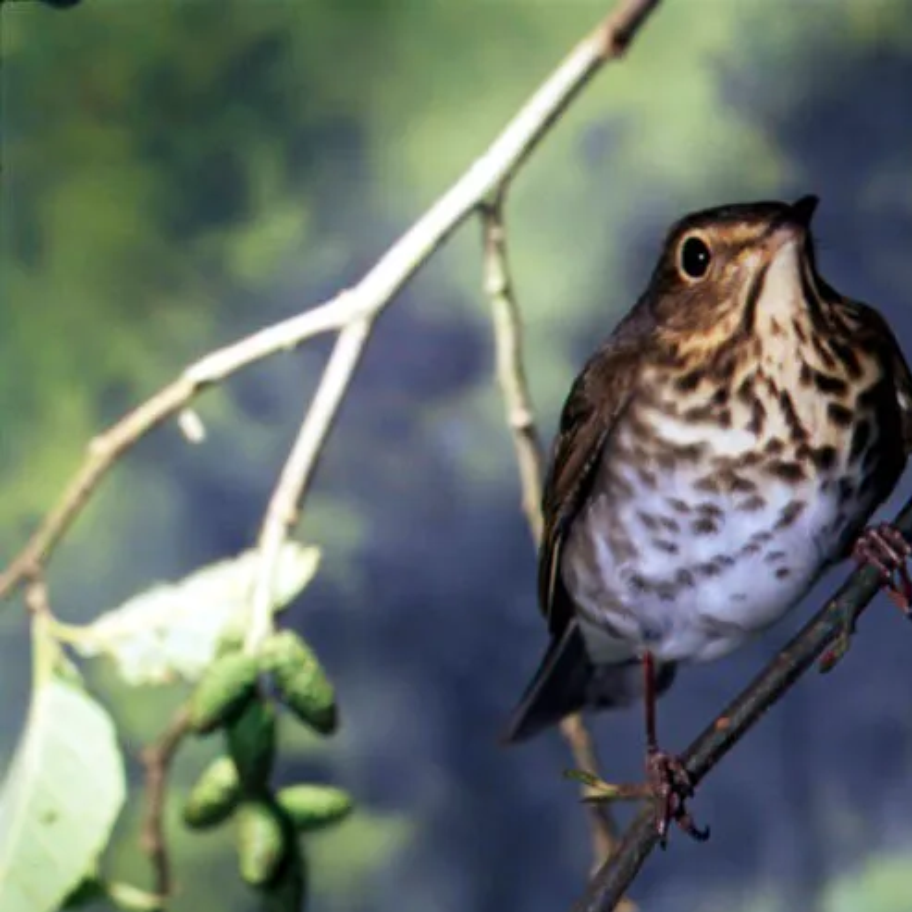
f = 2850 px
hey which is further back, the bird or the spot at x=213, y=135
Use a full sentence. Between the bird and the spot at x=213, y=135, the one lying at greater depth is the spot at x=213, y=135.
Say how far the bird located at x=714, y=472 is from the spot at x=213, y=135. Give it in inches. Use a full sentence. A straight line from the bird located at x=714, y=472 to the spot at x=213, y=135 would be 8.5 inches long.
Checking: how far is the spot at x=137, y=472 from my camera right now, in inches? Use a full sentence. Looking through the camera, the spot at x=137, y=472 is about 25.2 inches away.
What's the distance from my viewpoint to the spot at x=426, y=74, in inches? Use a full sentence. The distance from the camera to the spot at x=426, y=74 comes out to 25.3 inches.
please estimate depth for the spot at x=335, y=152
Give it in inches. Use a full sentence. The spot at x=335, y=152 sits 25.4 inches from the camera.
